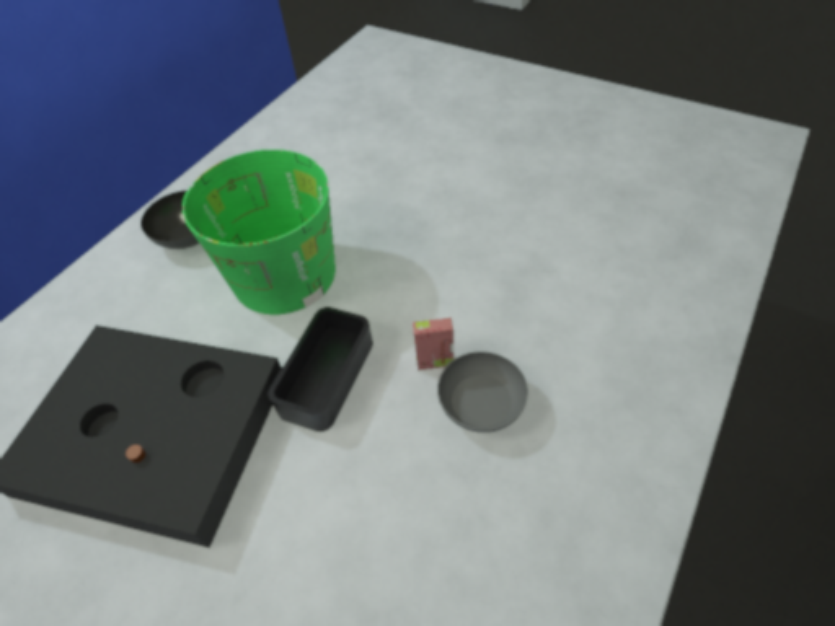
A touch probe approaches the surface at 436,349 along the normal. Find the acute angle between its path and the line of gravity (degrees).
90

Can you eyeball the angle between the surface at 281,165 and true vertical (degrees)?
6

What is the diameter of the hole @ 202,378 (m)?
0.044

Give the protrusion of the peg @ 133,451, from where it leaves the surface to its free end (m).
0.010

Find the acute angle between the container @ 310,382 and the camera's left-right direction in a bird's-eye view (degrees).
69

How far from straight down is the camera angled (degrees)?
38

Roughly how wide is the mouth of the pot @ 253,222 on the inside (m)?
0.154

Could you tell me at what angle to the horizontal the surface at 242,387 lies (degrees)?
0

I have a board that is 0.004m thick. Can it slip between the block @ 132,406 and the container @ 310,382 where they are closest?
Yes.

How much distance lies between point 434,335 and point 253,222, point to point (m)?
0.304

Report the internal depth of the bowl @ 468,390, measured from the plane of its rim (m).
0.024

